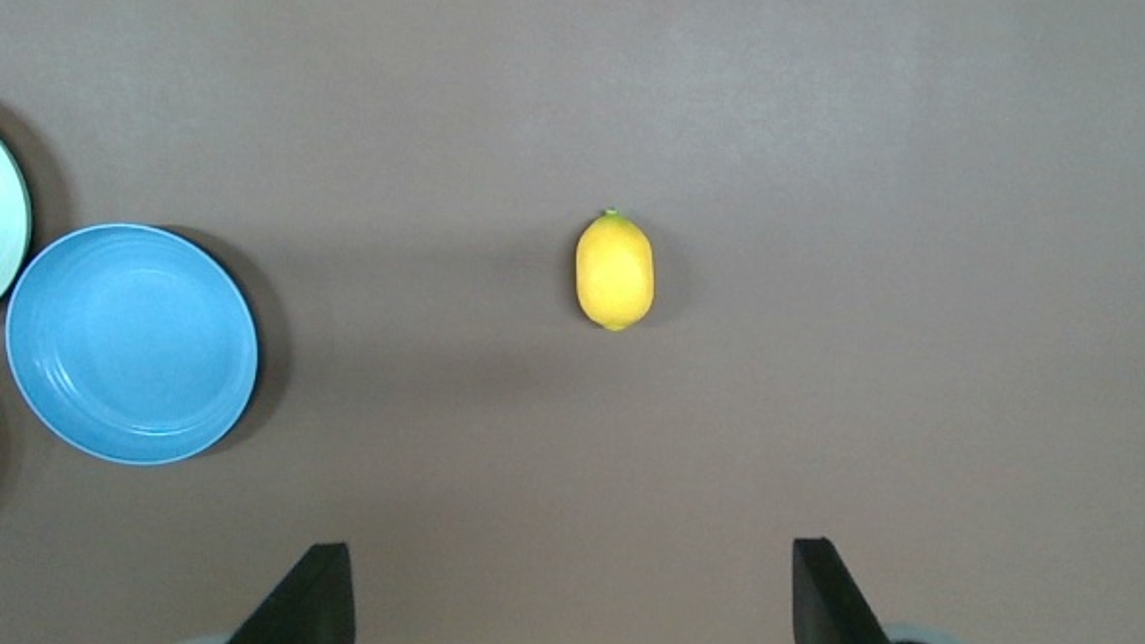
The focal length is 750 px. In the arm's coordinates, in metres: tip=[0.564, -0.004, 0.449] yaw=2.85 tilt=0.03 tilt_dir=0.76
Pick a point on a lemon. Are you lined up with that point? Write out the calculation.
Lemon: at (612, 250)
Going straight down, the gripper lands at: (611, 282)
Error right in the image ≈ 0.001 m
Error up in the image ≈ 0.024 m
Image right, in the arm's axes = (cos(yaw), sin(yaw)) = (cos(2.85), sin(2.85)) = (-0.958, 0.287)
Image up, in the arm's axes = (-sin(yaw), cos(yaw)) = (-0.287, -0.958)
Move = error right · image right + error up · image up = 0.001 · (-0.958, 0.287) + 0.024 · (-0.287, -0.958) = (-0.008, -0.023) m
New position = tip + move = (0.564, -0.004) + (-0.008, -0.023) = (0.556, -0.027) m
Length of the move = √((-0.008)² + (-0.023)²) = 0.024 m
Lined up (within 0.02 m)? 0.024 ≥ 0.02, so no
